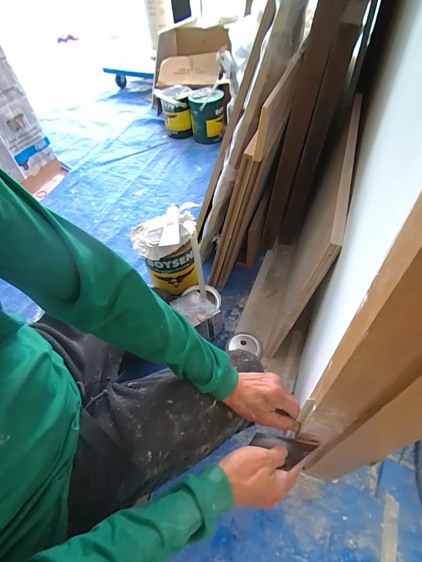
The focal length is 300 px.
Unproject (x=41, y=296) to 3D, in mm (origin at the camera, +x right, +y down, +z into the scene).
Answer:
(-200, 18, 352)

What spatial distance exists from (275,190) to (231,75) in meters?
0.658

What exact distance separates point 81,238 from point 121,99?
213.8cm

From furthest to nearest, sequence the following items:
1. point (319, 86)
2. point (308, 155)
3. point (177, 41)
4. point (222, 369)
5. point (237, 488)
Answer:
point (177, 41) → point (308, 155) → point (319, 86) → point (222, 369) → point (237, 488)

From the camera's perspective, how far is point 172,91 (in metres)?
1.502

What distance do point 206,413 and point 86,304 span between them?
0.790 feet

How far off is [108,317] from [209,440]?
250 millimetres

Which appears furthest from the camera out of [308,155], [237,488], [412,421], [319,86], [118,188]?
[118,188]

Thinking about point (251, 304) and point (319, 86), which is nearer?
point (319, 86)

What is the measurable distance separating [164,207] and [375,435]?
1085mm

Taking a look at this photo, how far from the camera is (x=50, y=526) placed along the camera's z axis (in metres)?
0.351

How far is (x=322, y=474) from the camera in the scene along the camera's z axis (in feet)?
1.874

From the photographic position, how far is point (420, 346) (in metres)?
0.210

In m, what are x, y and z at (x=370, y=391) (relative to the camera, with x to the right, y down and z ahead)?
(0.153, 0.106, 0.287)

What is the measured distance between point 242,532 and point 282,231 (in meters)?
0.777

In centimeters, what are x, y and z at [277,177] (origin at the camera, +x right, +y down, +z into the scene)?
(19.5, -30.4, 87.8)

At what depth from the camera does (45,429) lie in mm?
349

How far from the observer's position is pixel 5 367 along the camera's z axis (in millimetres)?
343

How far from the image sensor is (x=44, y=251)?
0.309 meters

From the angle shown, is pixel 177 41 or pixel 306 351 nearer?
pixel 306 351

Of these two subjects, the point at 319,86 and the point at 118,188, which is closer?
the point at 319,86

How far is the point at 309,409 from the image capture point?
0.382m

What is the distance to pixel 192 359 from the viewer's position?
1.417 feet
